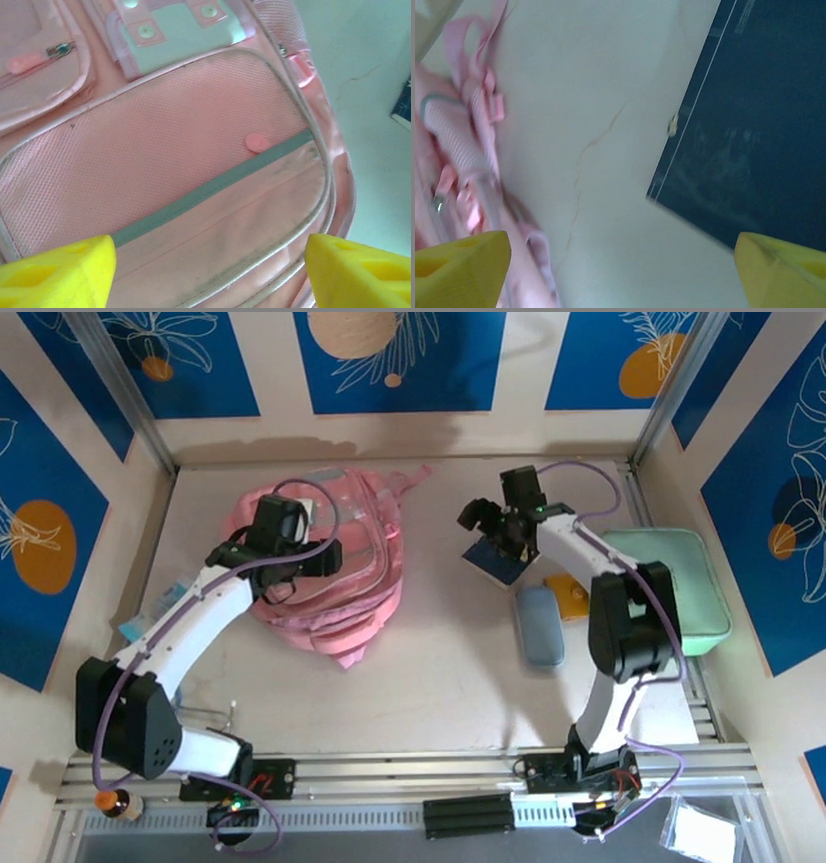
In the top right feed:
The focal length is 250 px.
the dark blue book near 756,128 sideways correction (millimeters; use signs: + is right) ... 76
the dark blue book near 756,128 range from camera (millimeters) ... 142
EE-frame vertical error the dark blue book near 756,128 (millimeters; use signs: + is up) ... 21
